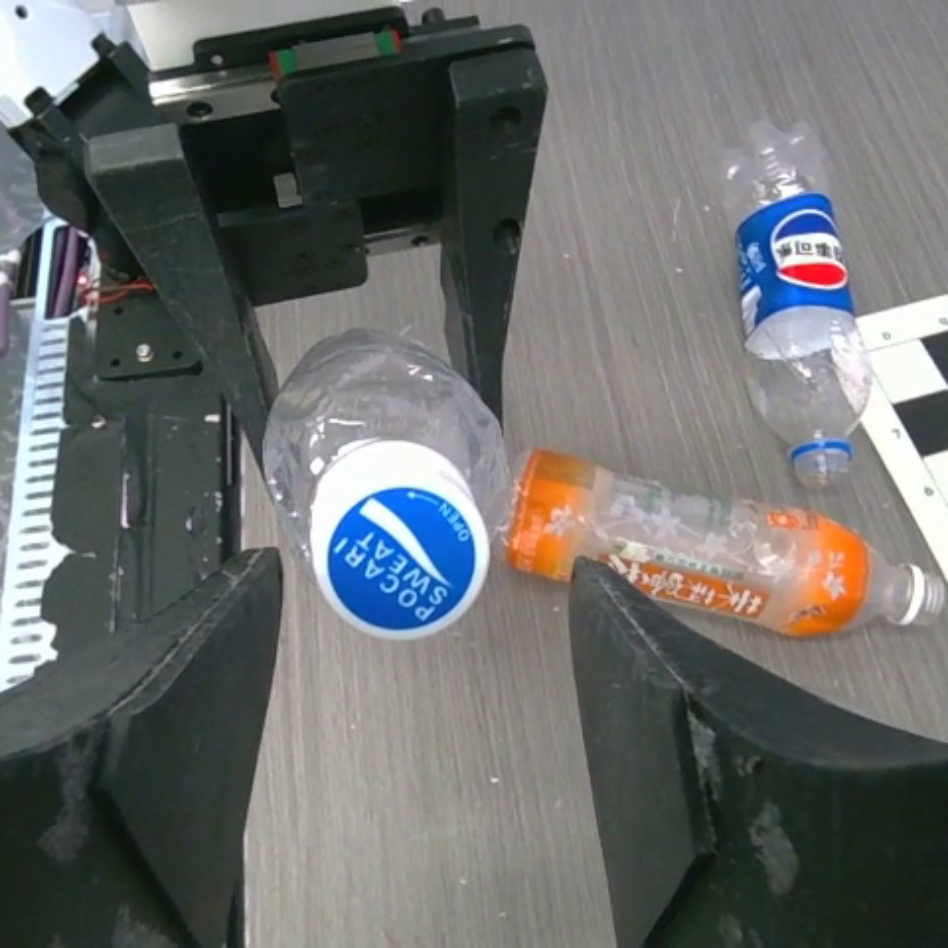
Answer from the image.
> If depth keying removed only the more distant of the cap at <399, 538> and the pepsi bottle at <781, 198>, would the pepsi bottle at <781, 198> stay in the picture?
no
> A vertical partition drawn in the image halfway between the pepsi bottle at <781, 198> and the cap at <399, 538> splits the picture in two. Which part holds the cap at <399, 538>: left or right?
left
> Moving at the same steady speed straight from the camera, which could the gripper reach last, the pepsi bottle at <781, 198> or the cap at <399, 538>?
the pepsi bottle
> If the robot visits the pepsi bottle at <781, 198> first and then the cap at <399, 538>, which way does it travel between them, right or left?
left
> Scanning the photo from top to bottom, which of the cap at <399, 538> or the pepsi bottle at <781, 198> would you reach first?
the pepsi bottle
